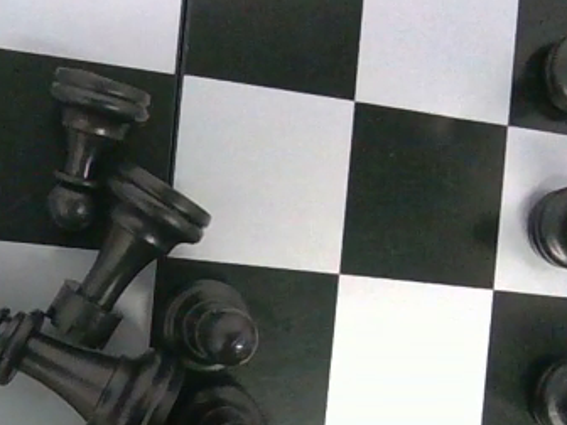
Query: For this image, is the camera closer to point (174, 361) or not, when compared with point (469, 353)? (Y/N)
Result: Y
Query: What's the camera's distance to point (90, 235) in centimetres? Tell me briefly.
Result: Somewhere near 11 centimeters.
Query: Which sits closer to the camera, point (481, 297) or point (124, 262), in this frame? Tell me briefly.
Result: It's point (124, 262).
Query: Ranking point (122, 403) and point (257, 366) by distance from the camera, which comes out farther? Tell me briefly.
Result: Point (257, 366) is further.
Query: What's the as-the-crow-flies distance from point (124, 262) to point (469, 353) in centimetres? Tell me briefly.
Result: Just about 7 centimeters.
